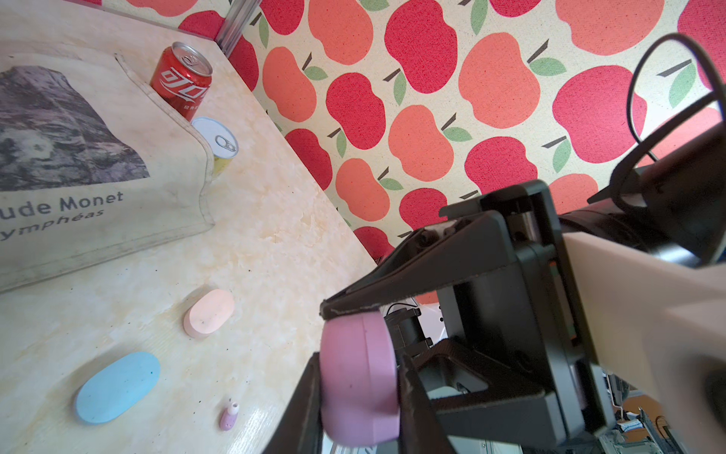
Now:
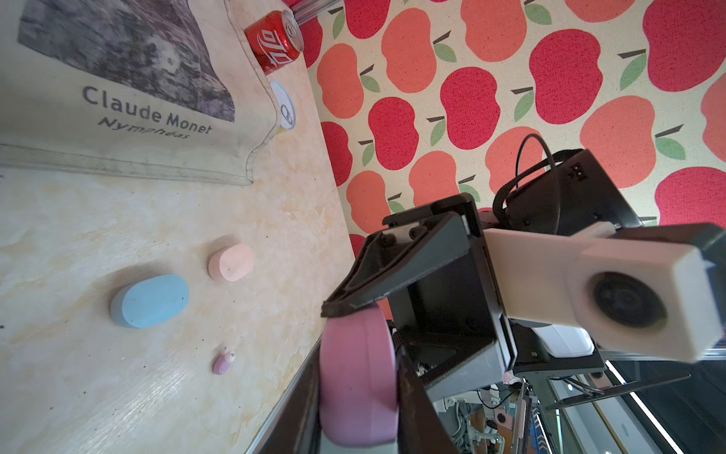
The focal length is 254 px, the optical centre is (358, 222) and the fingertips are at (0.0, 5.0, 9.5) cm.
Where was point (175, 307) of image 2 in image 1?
[146, 384]
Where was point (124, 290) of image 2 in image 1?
[80, 389]
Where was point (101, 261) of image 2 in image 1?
[52, 368]
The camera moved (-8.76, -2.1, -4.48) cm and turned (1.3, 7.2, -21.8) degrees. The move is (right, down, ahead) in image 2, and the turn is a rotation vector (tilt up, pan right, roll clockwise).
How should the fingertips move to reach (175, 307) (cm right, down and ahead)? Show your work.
In image 1: (146, 384)
Lens distortion: small
Corrected for the turn = (146, 384) rotated by (-1.3, -7.2, 21.8) degrees = (26, 304)
Shift in x = 26 − 175 = -149 px
Pixels from centre = 26 − 358 = -332 px
Depth = (focal length × move right − pixels from centre × move ahead) ÷ shift = (254 × (-8.76) − (-332) × (-4.48)) ÷ (-149) = (-2225.04 − 1487.36) ÷ (-149) = -3712.4 ÷ (-149) = 24.9 cm
Right of the camera ≈ -17.9 cm
Down from the camera ≈ 7.9 cm
Offset = (right, down, depth) − fingertips = (-17.9, 7.9, 24.9) − (0.0, 5.0, 9.5) = (-17.9, 2.9, 15.4) cm
Between the fingers? no
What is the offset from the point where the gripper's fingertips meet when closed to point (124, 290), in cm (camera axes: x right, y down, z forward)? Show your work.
In image 1: (80, 389)
Lens distortion: small
Corrected for the turn = (80, 389) rotated by (-1.3, -7.2, 21.8) degrees = (-62, 284)
Shift in x = -62 − 124 = -186 px
Pixels from centre = -62 − 358 = -420 px
Depth = (focal length × move right − pixels from centre × move ahead) ÷ shift = (254 × (-8.76) − (-420) × (-4.48)) ÷ (-186) = (-2225.04 − 1881.6) ÷ (-186) = -4106.64 ÷ (-186) = 22.1 cm
Right of the camera ≈ -20.4 cm
Down from the camera ≈ 5.6 cm
Offset = (right, down, depth) − fingertips = (-20.4, 5.6, 22.1) − (0.0, 5.0, 9.5) = (-20.4, 0.6, 12.6) cm
Between the fingers? no
